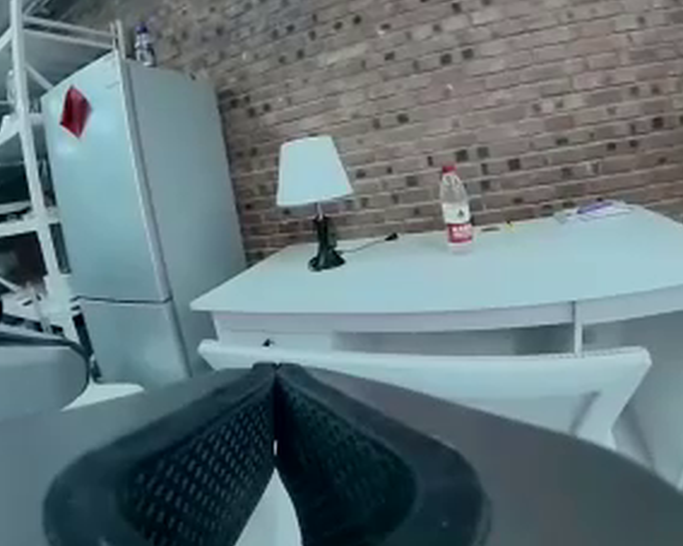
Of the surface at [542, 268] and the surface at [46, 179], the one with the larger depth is the surface at [46, 179].
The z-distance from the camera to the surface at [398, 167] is 1.31 meters.
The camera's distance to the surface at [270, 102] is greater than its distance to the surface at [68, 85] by 0.44 meters.
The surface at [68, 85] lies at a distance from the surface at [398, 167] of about 1.26 meters.
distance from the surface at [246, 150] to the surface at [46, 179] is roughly 1.32 meters
